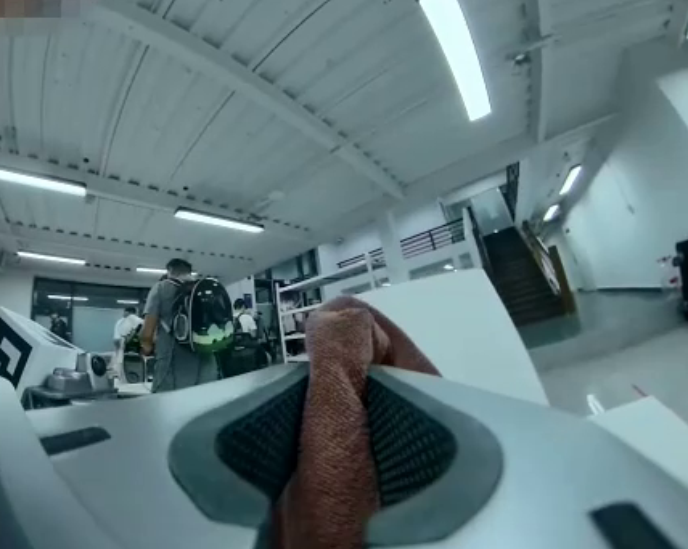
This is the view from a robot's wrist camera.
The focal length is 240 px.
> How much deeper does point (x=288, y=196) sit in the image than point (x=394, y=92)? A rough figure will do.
About 5 feet.
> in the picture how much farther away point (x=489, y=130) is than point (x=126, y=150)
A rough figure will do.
My estimate is 2 feet.
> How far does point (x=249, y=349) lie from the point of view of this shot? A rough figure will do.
It's roughly 9 feet from the lens.
